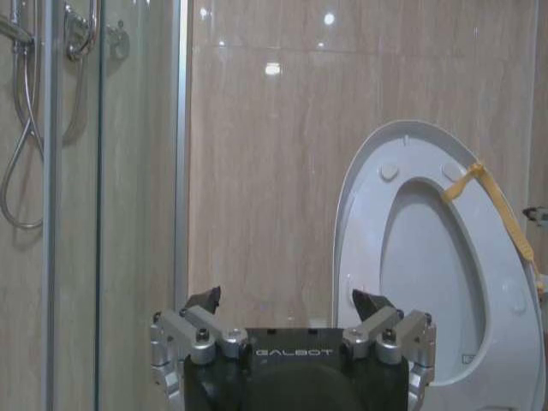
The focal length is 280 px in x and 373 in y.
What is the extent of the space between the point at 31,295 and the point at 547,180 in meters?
1.707

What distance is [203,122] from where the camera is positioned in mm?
950

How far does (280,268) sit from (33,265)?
82.0 cm

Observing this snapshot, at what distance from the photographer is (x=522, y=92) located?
0.930 m

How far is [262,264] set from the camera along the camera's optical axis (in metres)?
0.923

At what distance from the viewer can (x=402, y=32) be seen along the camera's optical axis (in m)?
0.890

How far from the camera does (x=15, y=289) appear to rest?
3.034ft

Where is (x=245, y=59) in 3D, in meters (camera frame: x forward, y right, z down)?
(0.957, -0.106, -0.391)

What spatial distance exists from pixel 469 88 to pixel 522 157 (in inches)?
9.72

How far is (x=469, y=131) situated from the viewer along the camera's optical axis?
93.1cm

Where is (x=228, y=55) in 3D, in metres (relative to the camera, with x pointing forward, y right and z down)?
(0.954, -0.165, -0.401)

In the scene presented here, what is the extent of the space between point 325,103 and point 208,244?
53.8cm

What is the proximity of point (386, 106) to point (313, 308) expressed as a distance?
571 mm

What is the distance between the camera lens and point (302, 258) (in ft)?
3.021

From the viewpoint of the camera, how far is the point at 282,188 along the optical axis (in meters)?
0.936

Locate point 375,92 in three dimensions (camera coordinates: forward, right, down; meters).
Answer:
(0.948, 0.343, -0.303)

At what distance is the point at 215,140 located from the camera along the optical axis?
37.29 inches

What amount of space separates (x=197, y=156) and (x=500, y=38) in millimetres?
1040
